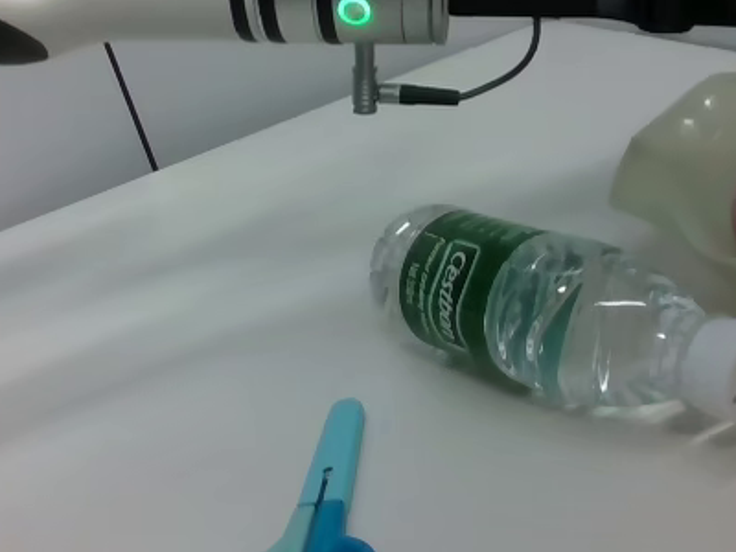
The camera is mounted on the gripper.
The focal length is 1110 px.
- Find the real distance, not the image one, between the spot at (172, 389) and the spot at (126, 30). Roughly is fine.
- 0.17 m
- Estimate depth: the spot at (365, 551). Roughly is fine.
- 0.37 m
- Would you say the spot at (495, 387) is behind the spot at (172, 389), depth-wise, from the camera's view?
- no
- I'd like the distance from the camera to the spot at (126, 30). Roughly is fine.
- 0.45 m
- For my depth test, please say which of the spot at (321, 532) and the spot at (254, 333) is the farther object.
- the spot at (254, 333)
- Find the distance between the spot at (562, 517) and the camera. Roughly is fine.
- 0.36 m
- How far is the spot at (365, 551) to the spot at (254, 333)? Roughly is fine.
- 0.20 m
